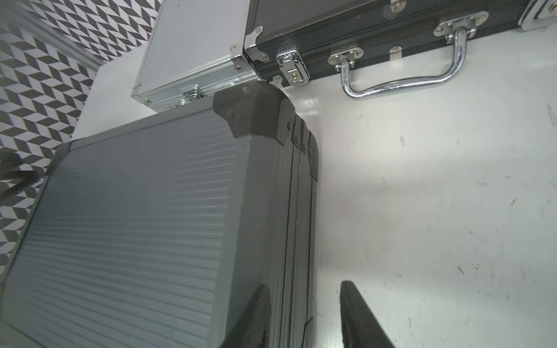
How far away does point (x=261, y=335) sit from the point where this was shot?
87mm
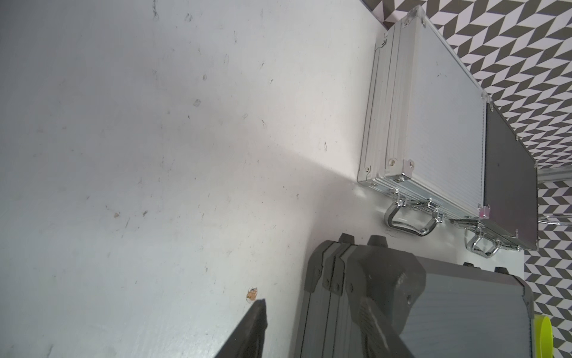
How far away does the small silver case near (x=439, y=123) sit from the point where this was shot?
252mm
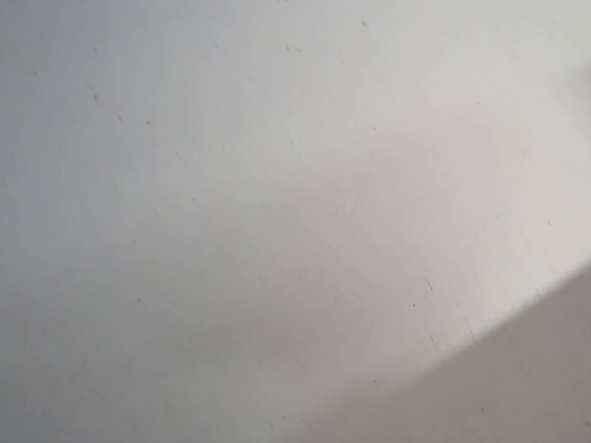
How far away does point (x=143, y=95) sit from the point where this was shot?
180mm
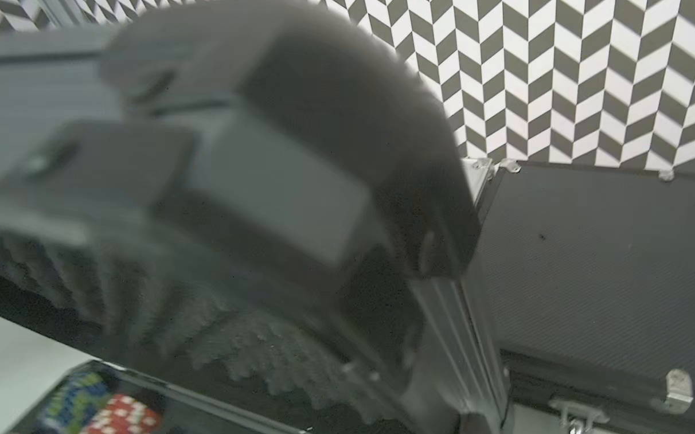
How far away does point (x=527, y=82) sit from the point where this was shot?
383mm
